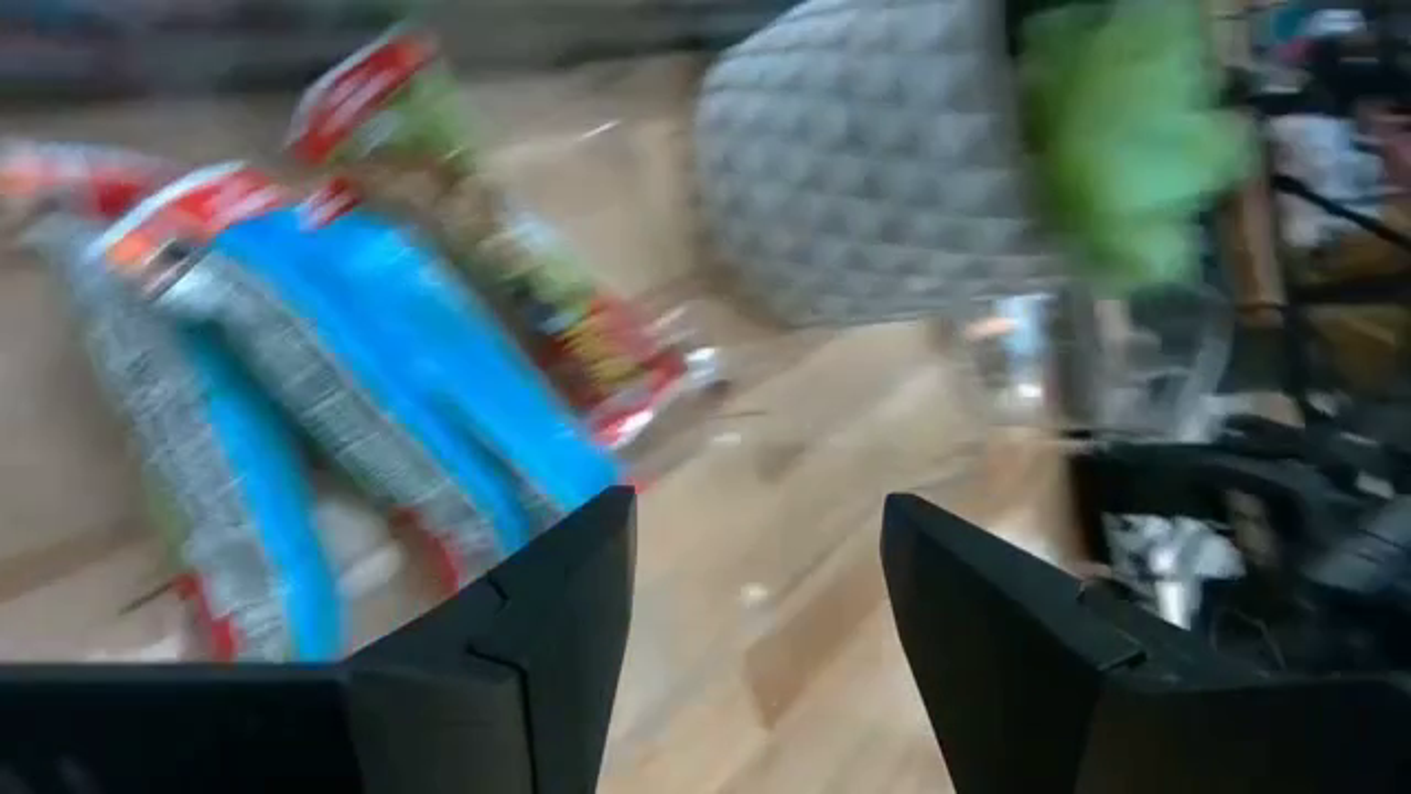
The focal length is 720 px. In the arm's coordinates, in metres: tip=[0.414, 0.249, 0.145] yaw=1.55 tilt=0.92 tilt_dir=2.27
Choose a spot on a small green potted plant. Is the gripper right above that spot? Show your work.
Small green potted plant: at (1129, 144)
Going straight down, the gripper lands at: (463, 538)
Error right in the image: about 0.122 m
Error up in the image: about 0.107 m
Image right, in the arm's axes = (cos(yaw), sin(yaw)) = (cos(1.55), sin(1.55)) = (0.021, 1.000)
Image up, in the arm's axes = (-sin(yaw), cos(yaw)) = (-1.000, 0.021)
Move = error right * image right + error up * image up = 0.122 * (0.021, 1.000) + 0.107 * (-1.000, 0.021) = (-0.104, 0.124) m
New position = tip + move = (0.414, 0.249) + (-0.104, 0.124) = (0.310, 0.373) m
Distance to move = sqrt((-0.104)^2 + 0.124^2) = 0.162 m
Lined up (within 0.02 m)? 0.162 >= 0.02, so no
